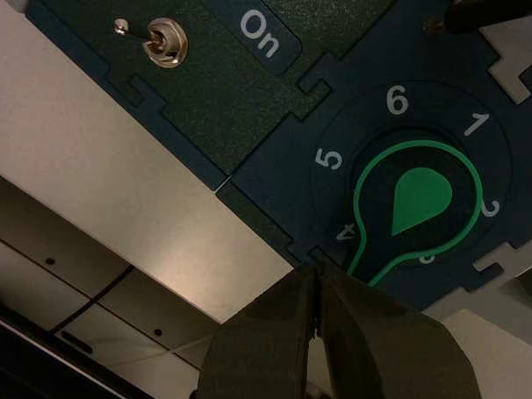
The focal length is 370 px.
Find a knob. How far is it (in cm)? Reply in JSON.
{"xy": [417, 204], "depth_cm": 12.3}
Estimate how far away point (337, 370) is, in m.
0.110
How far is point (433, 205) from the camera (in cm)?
12.2
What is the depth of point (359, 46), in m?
0.127
